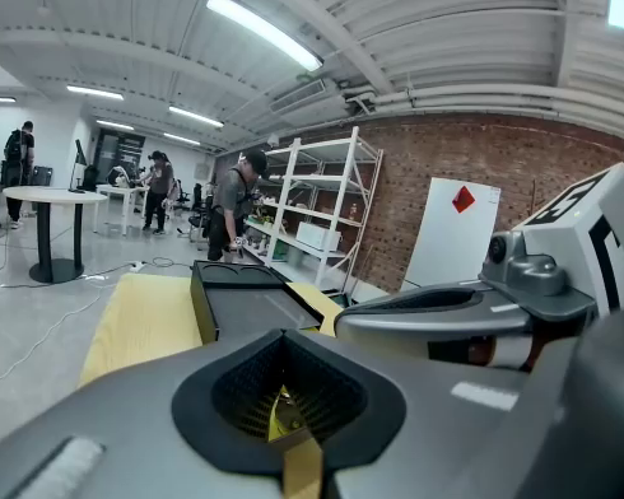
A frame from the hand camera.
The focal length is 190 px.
Estimate depth: the spot at pixel (214, 92). Tell me briefly.

Estimated at 6.19 m.

Find the distance between the spot at pixel (378, 231) and the spot at pixel (333, 74). Tell me briefly.

Roughly 5.07 m in a straight line.

How far from the camera would you say the spot at pixel (378, 231) is? Tell me briefly.

5.46 m or so.

Find the depth of the spot at pixel (333, 74). Tell me briefly.

Estimated at 4.70 m.

What's the spatial distance between the spot at pixel (321, 80) and the spot at pixel (414, 267)? Tell me briefly.

They're about 5.57 m apart.

Is distance camera to the spot at pixel (116, 214) smaller than 13 m? Write 1 for yes and 0 for no.

1

How far back from the lens is the spot at pixel (321, 80)? Tell me briefly.

Depth: 4.50 m.

